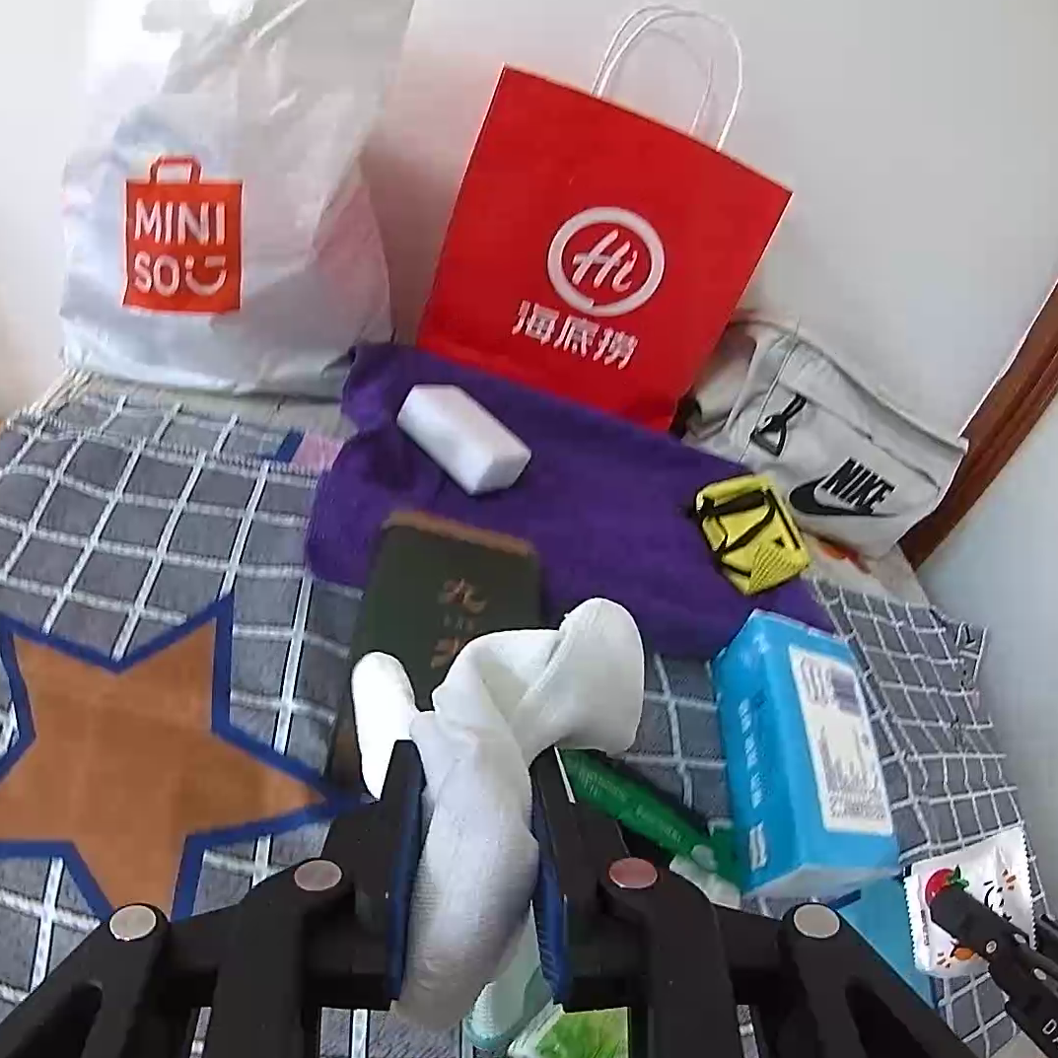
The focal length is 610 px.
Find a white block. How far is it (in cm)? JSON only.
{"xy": [463, 439], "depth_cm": 37.8}
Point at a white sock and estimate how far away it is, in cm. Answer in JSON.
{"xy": [511, 710], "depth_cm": 12.2}
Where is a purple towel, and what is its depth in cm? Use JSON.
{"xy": [580, 503], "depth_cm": 43.7}
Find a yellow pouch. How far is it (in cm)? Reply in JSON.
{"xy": [752, 532], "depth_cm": 44.3}
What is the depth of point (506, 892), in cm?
9.2
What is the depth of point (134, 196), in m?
0.26
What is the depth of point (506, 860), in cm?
9.4
